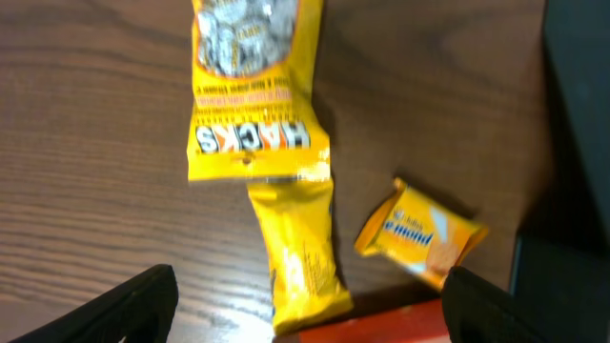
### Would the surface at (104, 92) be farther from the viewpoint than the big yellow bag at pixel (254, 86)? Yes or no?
Yes.

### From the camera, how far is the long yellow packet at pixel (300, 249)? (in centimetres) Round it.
22cm.

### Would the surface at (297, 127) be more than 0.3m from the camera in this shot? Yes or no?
No.

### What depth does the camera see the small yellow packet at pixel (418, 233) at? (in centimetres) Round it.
Approximately 23cm.

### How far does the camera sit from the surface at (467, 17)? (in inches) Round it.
I'd say 10in.

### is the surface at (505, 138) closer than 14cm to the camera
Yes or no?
No.

